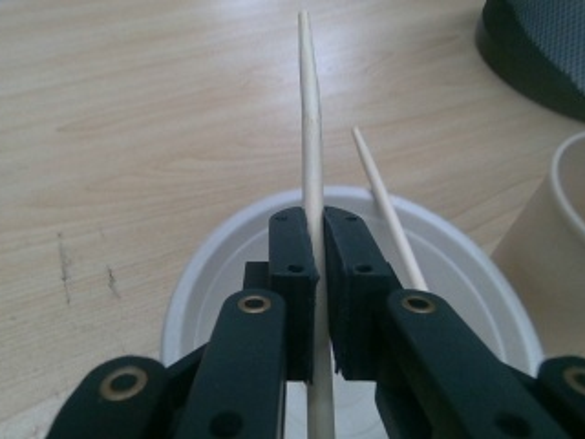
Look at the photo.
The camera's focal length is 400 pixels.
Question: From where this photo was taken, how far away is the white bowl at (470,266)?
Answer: ~16.6 cm

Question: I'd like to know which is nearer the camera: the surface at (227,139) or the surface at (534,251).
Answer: the surface at (534,251)

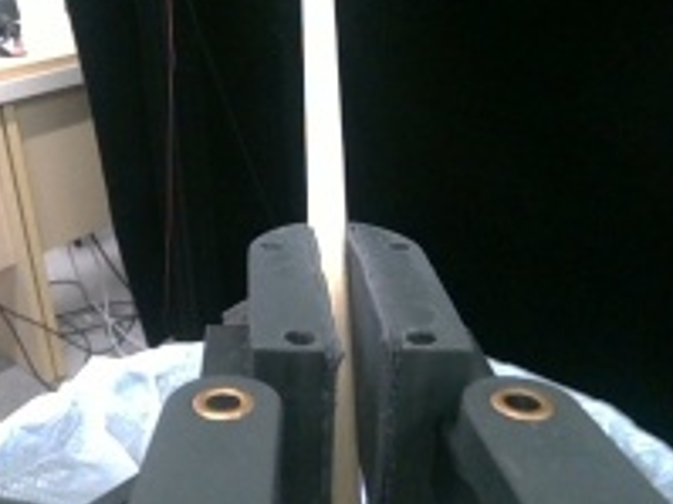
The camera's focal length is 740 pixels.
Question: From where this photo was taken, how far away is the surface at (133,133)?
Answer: ~132.2 cm

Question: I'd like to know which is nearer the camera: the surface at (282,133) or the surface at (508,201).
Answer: the surface at (508,201)

